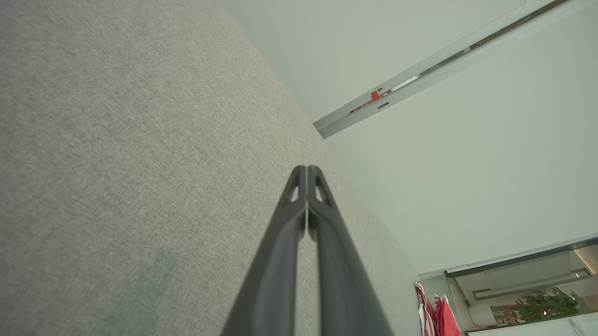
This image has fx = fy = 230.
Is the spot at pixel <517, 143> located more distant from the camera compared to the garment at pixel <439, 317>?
yes

